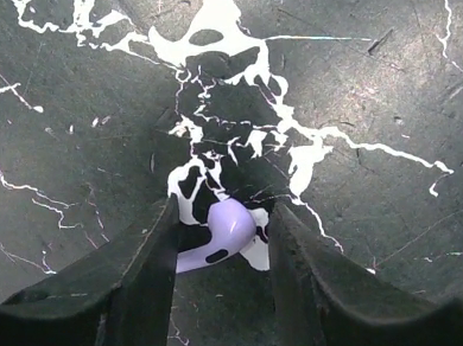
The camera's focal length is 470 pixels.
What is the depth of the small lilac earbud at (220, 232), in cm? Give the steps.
True span ≈ 2.9 cm
Endpoints: (181, 272), (245, 208)
Span in pixels = √((245 − 181)² + (272 − 208)²) = 91 px
Distance from the camera = focal length × true span / span in pixels = 470 × 2.9 / 91 = 15.0 cm
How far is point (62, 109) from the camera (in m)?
0.143
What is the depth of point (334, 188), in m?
0.150
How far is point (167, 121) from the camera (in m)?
0.144
